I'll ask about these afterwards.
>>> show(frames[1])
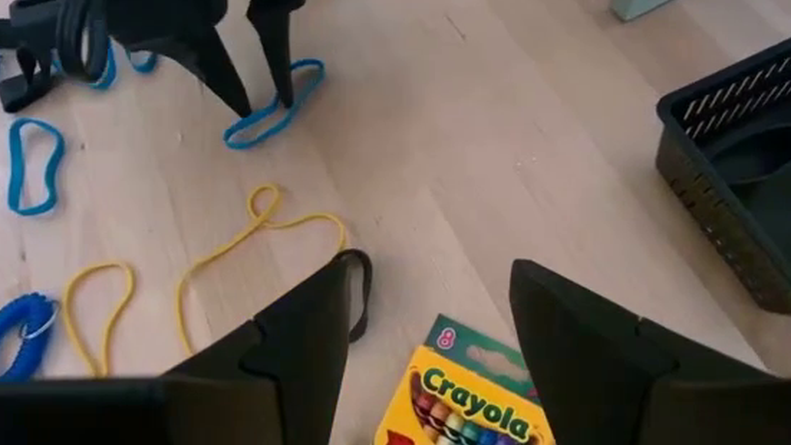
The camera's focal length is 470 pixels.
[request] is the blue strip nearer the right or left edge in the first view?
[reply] left
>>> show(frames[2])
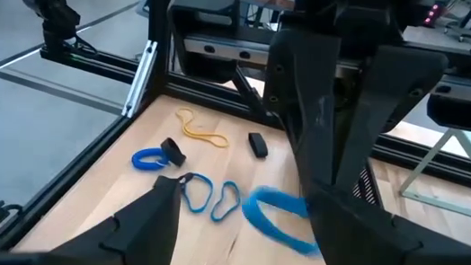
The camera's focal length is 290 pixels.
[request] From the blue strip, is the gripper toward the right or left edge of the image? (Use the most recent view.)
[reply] right
